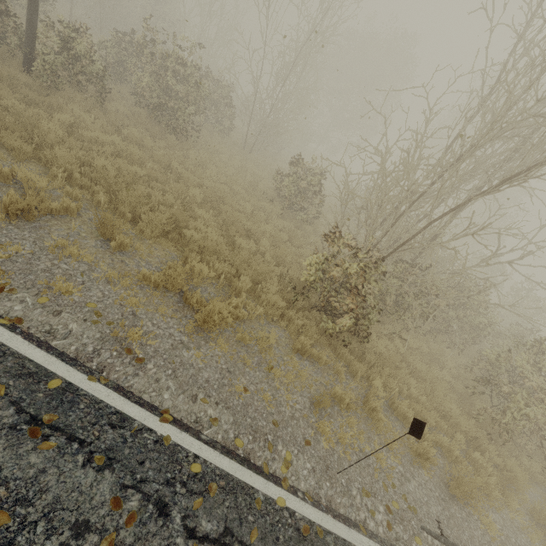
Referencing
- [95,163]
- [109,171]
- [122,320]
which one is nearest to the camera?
[122,320]

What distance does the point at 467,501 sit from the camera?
5.43 meters

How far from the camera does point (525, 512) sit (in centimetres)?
647

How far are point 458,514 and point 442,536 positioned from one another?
3.11 ft

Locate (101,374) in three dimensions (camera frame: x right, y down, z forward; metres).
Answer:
(-2.41, 1.43, 3.83)

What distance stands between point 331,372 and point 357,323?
4.79 feet

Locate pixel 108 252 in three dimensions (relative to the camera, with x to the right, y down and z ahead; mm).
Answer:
(-3398, -415, 5648)

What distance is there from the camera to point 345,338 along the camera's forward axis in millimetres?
7730

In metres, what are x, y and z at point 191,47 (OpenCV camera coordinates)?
(-3.30, -9.13, 11.05)

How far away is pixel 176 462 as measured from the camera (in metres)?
3.43

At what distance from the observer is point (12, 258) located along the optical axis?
14.7 ft

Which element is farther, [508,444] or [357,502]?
[508,444]

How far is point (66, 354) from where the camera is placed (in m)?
3.79

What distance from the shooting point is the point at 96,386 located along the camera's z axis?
11.8 feet

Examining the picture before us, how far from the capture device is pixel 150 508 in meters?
2.97

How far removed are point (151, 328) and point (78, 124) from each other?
328 inches

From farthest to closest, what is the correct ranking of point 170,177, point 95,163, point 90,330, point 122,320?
point 170,177
point 95,163
point 122,320
point 90,330

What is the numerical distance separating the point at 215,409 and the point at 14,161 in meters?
7.07

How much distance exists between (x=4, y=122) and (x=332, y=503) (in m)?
10.6

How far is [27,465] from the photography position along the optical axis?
2736 mm

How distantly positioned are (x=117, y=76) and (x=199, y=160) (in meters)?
6.37

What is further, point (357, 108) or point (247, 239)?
point (357, 108)

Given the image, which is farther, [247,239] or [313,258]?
[247,239]
